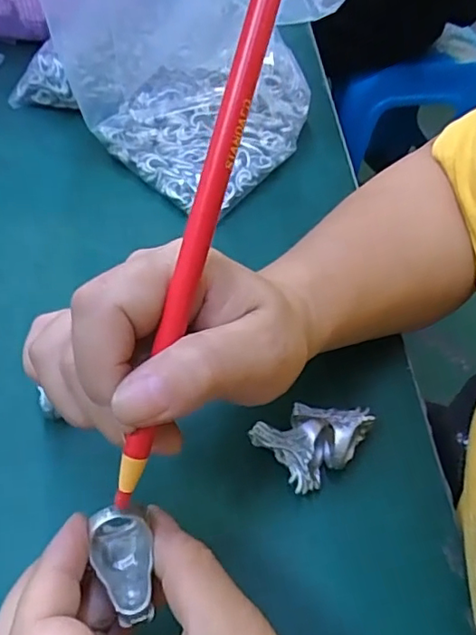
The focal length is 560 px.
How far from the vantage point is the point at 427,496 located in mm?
282

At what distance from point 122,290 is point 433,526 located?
200 mm

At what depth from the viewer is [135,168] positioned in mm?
398

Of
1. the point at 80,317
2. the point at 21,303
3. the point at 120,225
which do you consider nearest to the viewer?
the point at 80,317

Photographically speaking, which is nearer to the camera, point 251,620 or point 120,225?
point 251,620

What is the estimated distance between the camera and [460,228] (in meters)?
0.299

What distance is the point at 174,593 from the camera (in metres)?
0.180

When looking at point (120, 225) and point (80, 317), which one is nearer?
point (80, 317)

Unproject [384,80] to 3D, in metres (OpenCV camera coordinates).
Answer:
(0.248, -0.407, 0.955)

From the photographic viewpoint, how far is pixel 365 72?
0.927m

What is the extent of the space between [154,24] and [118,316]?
1.139ft

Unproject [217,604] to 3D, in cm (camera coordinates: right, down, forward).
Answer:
(-0.7, 8.9, 17.4)

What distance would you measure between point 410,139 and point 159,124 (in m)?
1.085

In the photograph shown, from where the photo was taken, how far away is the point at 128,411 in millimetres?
163

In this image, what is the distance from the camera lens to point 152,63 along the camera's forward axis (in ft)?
1.381

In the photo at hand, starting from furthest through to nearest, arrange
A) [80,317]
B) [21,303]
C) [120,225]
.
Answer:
[120,225] → [21,303] → [80,317]

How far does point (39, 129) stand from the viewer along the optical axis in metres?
0.436

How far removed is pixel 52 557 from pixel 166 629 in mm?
44

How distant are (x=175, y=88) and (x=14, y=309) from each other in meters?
0.213

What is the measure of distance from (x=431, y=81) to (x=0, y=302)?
90.6 cm

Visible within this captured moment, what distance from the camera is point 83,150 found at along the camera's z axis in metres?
0.423

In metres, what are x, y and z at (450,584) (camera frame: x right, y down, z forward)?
(0.096, 0.121, 0.257)
